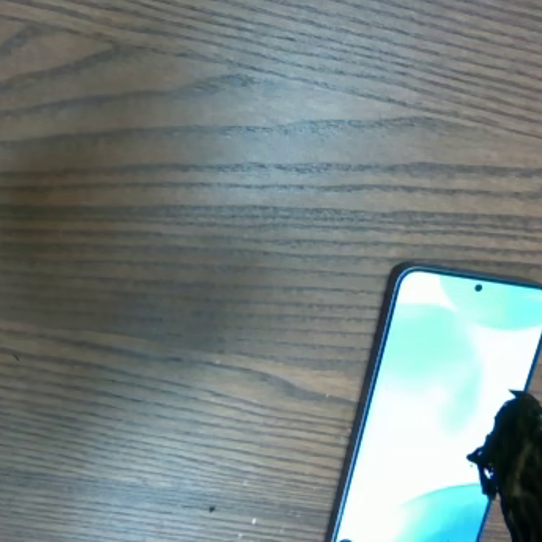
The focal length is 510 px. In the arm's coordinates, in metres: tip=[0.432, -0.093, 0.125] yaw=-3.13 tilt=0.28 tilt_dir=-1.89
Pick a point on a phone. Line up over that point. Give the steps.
Phone: pixel (462, 326)
Where the gripper would land: (184, 279)
Error right in the image ~ 0.124 m
Error up in the image ~ -0.021 m
Image right, in the arm's axes = (cos(yaw), sin(yaw)) = (cos(-3.13), sin(-3.13)) = (-1.000, -0.012)
Image up, in the arm's axes = (-sin(yaw), cos(yaw)) = (0.012, -1.000)
Move = error right * image right + error up * image up = 0.124 * (-1.000, -0.012) + (-0.021) * (0.012, -1.000) = (-0.124, 0.020) m
New position = tip + move = (0.432, -0.093) + (-0.124, 0.020) = (0.308, -0.073) m
Length of the move = sqrt((-0.124)**2 + 0.020**2) = 0.126 m
Lined up before the move (within 0.02 m)? 0.126 >= 0.02, so no
